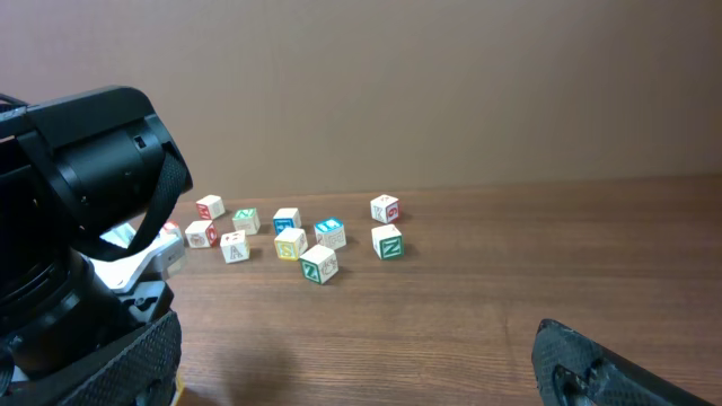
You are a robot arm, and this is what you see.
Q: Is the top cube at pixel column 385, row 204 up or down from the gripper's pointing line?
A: It's down.
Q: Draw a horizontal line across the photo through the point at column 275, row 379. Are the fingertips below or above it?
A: In the photo, the fingertips are above the point at column 275, row 379.
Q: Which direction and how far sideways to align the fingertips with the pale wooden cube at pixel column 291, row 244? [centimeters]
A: Just about 8.6cm to the left.
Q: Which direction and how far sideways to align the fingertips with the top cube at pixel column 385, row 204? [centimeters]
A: Just about 3.6cm to the right.
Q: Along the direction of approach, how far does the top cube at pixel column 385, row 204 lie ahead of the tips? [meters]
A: Something like 0.402m.
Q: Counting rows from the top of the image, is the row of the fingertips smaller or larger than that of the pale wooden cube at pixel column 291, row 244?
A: The row number is larger for the fingertips.
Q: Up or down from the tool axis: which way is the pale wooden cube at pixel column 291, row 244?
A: Move down.
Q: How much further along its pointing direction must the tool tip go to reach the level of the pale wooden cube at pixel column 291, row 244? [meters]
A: 0.327m from the fingertips.
